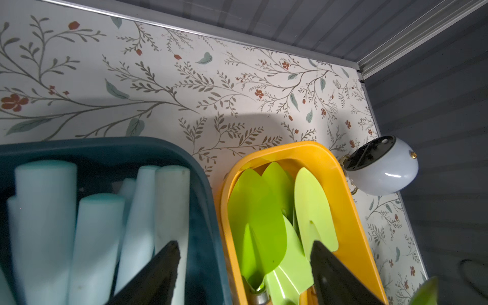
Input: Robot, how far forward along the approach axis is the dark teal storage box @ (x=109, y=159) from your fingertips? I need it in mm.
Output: It's 55 mm.
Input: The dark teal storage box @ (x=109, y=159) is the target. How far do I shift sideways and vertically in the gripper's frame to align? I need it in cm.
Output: Move the gripper 10.5 cm to the left and 2.3 cm up.
